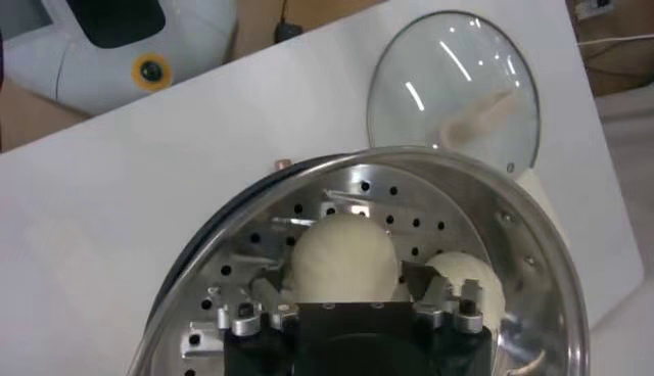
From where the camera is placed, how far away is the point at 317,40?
1.312 ft

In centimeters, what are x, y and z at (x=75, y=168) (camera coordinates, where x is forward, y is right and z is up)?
(31.9, -24.4, 2.5)

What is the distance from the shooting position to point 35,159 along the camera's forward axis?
0.31 meters

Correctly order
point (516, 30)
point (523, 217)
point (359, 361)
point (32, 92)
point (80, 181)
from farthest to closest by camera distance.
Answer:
point (32, 92), point (516, 30), point (80, 181), point (523, 217), point (359, 361)

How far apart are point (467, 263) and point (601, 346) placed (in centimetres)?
47.3

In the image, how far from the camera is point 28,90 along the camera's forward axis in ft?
2.53

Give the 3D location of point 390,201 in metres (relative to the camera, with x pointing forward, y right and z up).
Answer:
(0.265, 0.048, -0.006)

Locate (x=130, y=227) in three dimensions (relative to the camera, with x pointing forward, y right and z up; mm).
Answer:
(335, -200, -33)

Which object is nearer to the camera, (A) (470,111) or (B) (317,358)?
(B) (317,358)

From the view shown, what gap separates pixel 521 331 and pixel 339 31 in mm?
371

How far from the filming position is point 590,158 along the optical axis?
1.820 ft

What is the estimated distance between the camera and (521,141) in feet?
1.66

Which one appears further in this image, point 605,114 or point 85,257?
point 605,114

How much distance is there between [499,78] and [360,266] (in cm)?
42.1

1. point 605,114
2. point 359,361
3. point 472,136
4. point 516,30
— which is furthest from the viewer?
point 605,114

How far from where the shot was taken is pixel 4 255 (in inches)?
11.89

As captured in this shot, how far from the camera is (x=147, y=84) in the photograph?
787mm

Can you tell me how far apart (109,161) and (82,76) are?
1.956ft

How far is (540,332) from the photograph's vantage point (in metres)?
0.27

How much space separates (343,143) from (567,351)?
290 mm

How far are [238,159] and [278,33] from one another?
76.5cm

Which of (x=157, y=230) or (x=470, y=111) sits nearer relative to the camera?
(x=157, y=230)

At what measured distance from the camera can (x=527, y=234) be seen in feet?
0.79
